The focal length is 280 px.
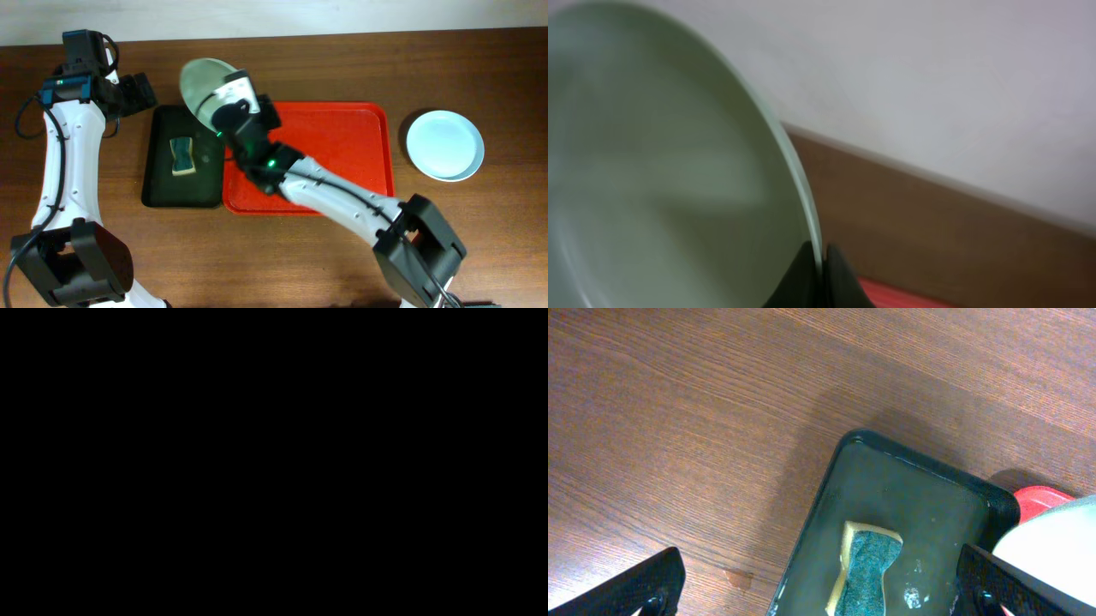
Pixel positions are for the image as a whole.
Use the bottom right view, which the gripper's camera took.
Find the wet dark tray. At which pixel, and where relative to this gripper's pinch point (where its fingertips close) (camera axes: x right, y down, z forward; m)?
[924, 496], offset (0.108, 0.002, 0.200)

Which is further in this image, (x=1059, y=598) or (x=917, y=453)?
(x=917, y=453)

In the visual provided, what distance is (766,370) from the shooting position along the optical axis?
11.60 inches

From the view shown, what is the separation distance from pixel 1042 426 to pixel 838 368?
24.0 cm

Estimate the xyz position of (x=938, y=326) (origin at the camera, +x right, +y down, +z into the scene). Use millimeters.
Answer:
(130, -153, 310)

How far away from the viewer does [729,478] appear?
287 millimetres

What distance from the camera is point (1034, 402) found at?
1.028 feet

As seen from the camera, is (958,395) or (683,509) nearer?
(683,509)

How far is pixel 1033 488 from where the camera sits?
0.296 metres

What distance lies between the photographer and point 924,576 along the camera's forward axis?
29.2 cm

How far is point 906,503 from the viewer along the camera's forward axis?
29.4 cm

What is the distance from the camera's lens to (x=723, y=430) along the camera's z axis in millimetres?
289

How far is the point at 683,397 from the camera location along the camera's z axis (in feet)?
0.944

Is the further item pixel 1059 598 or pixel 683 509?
pixel 683 509

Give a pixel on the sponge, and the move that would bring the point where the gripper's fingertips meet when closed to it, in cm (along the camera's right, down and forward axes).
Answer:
(869, 564), offset (4.4, 6.2, 16.5)

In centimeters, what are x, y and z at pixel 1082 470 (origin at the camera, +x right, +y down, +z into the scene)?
(29.5, 1.0, 31.3)

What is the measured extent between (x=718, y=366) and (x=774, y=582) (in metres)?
0.233

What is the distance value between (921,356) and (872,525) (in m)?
0.192

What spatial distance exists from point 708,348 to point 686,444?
104 mm
